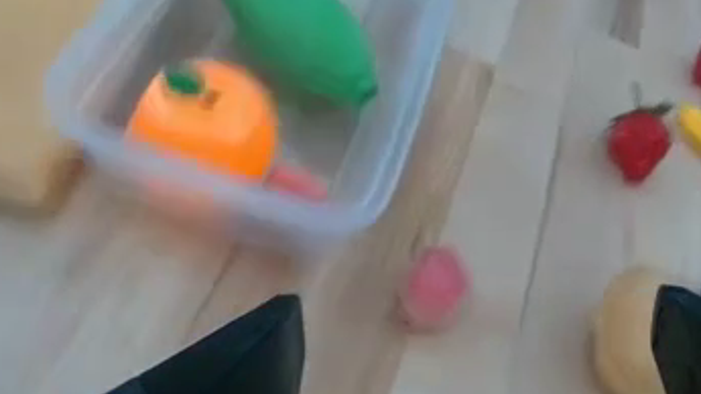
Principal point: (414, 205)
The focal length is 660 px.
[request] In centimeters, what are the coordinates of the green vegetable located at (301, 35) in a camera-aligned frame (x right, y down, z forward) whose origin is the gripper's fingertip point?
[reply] (-5.9, -9.3, 17.7)
